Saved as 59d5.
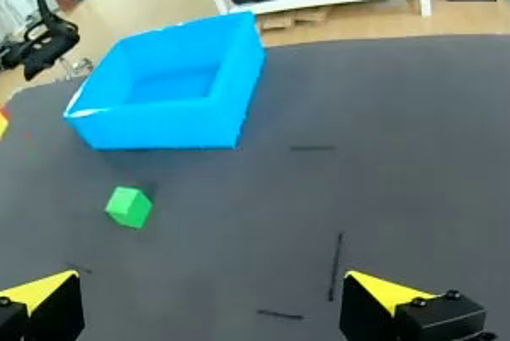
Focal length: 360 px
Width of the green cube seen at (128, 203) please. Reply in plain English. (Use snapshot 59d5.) I'd estimate 5 centimeters.
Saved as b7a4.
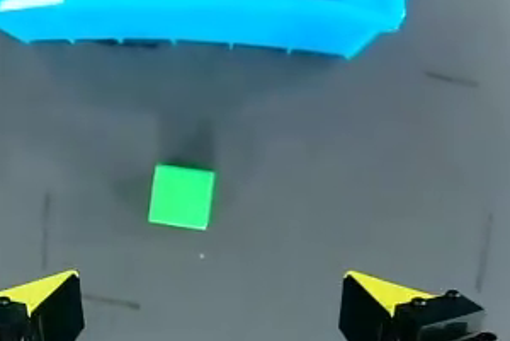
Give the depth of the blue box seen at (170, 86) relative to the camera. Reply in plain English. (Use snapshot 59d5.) Depth: 51 centimeters.
